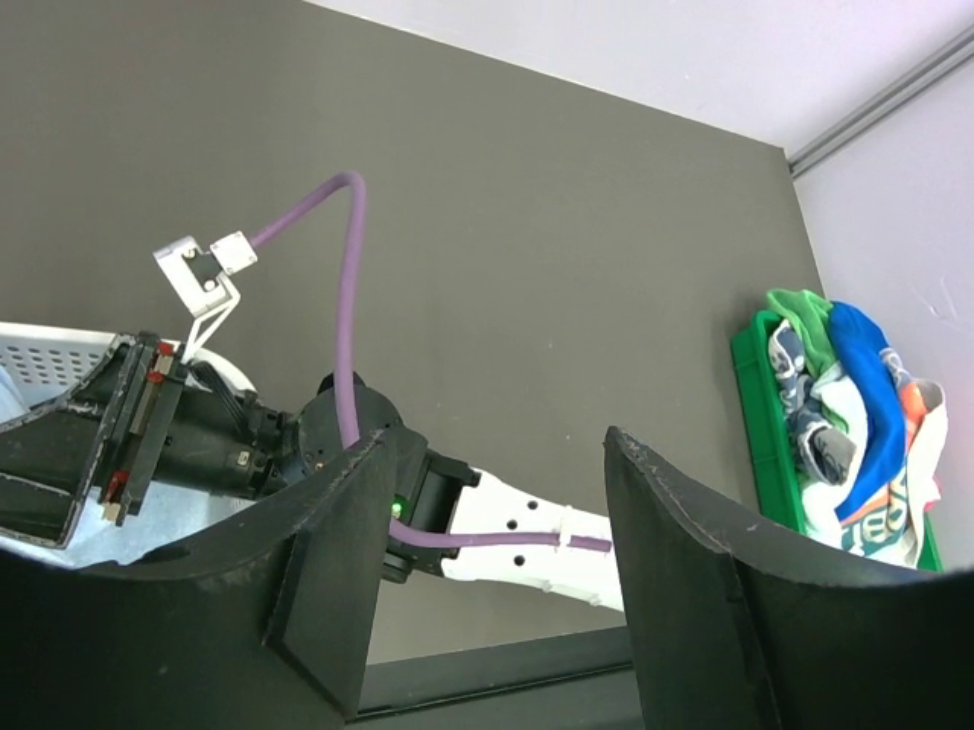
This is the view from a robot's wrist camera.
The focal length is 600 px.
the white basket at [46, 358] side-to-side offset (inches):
left: 12.6
